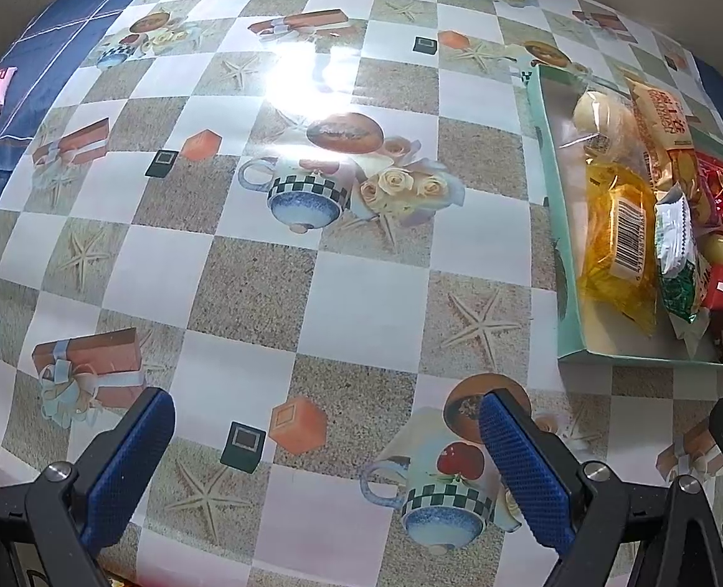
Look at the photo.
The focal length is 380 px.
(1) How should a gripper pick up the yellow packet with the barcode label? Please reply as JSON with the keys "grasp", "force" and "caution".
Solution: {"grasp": "come from above and pinch the packet across its sides", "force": "gentle", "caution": "avoid snagging the neighbouring packets or the container wall"}
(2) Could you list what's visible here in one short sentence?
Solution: A patterned tablecloth, an open container of wrapped items, some blue material at the edges, and two gripper fingers with blue pads.
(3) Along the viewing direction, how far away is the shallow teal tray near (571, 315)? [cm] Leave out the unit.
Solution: 18.8
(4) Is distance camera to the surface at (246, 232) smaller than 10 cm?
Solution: Nope
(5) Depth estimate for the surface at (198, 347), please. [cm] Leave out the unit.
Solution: 20.1
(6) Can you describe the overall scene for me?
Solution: A gripper with two blue-padded fingers looks down on a surface covered in a checked cloth printed with cups, roses, starfish and gift boxes. Most of the surface is clear, with a bright glare near the top. On the right, an open container holds a jumble of colourful wrapped items.
